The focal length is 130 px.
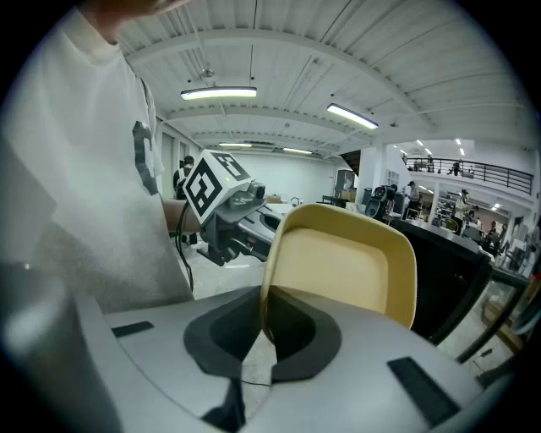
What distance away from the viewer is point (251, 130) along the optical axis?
3617 millimetres

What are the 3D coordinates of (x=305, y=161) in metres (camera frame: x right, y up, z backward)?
(1.518, 2.401, -4.799)

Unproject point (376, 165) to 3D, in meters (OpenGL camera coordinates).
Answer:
(3.061, 1.578, -2.804)

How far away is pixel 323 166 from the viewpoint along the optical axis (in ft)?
15.758

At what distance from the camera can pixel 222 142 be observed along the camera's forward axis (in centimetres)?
427.1

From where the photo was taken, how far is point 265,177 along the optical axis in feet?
16.513

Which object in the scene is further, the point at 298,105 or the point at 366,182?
the point at 366,182

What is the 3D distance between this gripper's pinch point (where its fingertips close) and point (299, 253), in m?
0.052

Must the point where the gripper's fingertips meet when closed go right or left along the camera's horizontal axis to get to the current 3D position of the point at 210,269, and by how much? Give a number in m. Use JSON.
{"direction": "left", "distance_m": 0.769}

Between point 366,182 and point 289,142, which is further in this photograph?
point 289,142

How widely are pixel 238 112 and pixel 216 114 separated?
0.523m

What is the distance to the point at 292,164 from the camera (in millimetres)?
4861

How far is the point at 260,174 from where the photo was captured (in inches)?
196.83

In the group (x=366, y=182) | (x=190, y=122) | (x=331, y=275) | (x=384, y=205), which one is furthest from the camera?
(x=366, y=182)

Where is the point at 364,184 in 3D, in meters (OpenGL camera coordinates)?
(3.002, 1.132, -3.346)

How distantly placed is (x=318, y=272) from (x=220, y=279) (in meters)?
1.610

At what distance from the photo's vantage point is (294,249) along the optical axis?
5.20 inches

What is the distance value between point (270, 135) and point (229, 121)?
1.513 metres

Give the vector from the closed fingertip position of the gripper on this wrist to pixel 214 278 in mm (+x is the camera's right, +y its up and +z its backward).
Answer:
(-663, -664, -1346)

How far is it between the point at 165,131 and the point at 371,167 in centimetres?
612.4

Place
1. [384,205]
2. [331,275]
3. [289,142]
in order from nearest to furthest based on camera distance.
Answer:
1. [331,275]
2. [384,205]
3. [289,142]

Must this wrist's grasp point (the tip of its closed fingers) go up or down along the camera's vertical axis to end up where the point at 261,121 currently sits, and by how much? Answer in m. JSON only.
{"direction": "up", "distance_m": 2.781}

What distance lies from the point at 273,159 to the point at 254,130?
1452 millimetres

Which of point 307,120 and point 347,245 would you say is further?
point 307,120

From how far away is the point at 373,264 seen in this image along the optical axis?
129 millimetres

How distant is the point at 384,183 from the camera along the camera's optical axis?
110.64 inches

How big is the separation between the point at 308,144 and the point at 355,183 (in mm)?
2207
